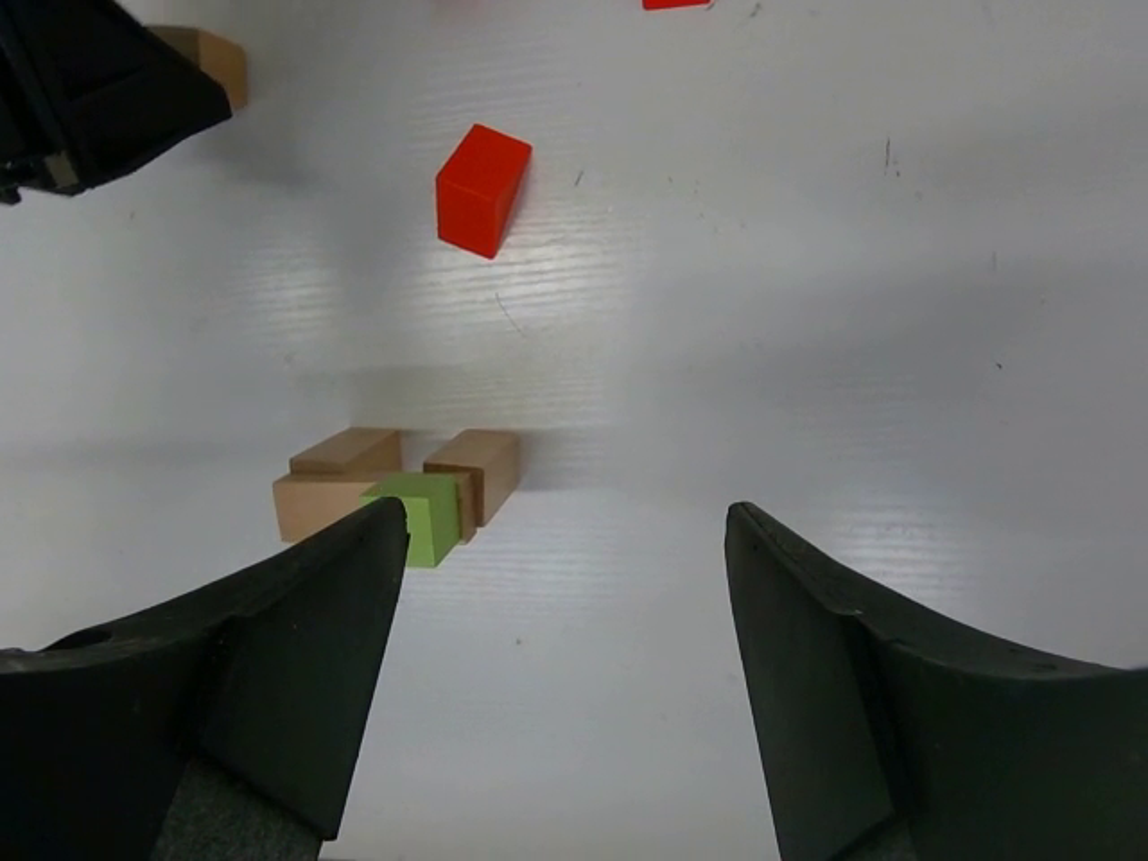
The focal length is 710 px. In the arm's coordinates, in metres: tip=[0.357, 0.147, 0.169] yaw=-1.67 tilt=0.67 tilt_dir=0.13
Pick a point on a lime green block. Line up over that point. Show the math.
Lime green block: pixel (427, 494)
Where the gripper would land: (644, 393)
Offset right in the image ≈ -0.060 m
Offset up in the image ≈ -0.021 m
Image right, in the arm's axes = (cos(yaw), sin(yaw)) = (cos(-1.67), sin(-1.67)) = (-0.099, -0.995)
Image up, in the arm's axes = (-sin(yaw), cos(yaw)) = (0.995, -0.099)
Move = offset right × image right + offset up × image up = -0.060 × (-0.099, -0.995) + (-0.021) × (0.995, -0.099) = (-0.015, 0.062) m
Goal = tip + move = (0.357, 0.147) + (-0.015, 0.062) = (0.342, 0.209) m
Distance to move = √((-0.015)² + 0.062²) = 0.064 m
Already lined up (within 0.02 m)? 0.064 ≥ 0.02, so no
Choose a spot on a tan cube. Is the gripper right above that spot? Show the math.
Tan cube: pixel (488, 456)
Where the gripper would land: (644, 393)
Offset right in the image ≈ -0.056 m
Offset up in the image ≈ -0.021 m
Image right, in the arm's axes = (cos(yaw), sin(yaw)) = (cos(-1.67), sin(-1.67)) = (-0.099, -0.995)
Image up, in the arm's axes = (-sin(yaw), cos(yaw)) = (0.995, -0.099)
Move = offset right × image right + offset up × image up = -0.056 × (-0.099, -0.995) + (-0.021) × (0.995, -0.099) = (-0.015, 0.058) m
Goal = tip + move = (0.357, 0.147) + (-0.015, 0.058) = (0.342, 0.205) m
Distance to move = √((-0.015)² + 0.058²) = 0.060 m
Lined up (within 0.02 m)? 0.060 ≥ 0.02, so no
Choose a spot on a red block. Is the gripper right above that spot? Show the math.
Red block: pixel (479, 178)
Where the gripper would land: (644, 393)
Offset right in the image ≈ -0.061 m
Offset up in the image ≈ 0.084 m
Image right, in the arm's axes = (cos(yaw), sin(yaw)) = (cos(-1.67), sin(-1.67)) = (-0.099, -0.995)
Image up, in the arm's axes = (-sin(yaw), cos(yaw)) = (0.995, -0.099)
Move = offset right × image right + offset up × image up = -0.061 × (-0.099, -0.995) + 0.084 × (0.995, -0.099) = (0.090, 0.052) m
Goal = tip + move = (0.357, 0.147) + (0.090, 0.052) = (0.447, 0.199) m
Distance to move = √(0.090² + 0.052²) = 0.104 m
Lined up (within 0.02 m)? 0.104 ≥ 0.02, so no
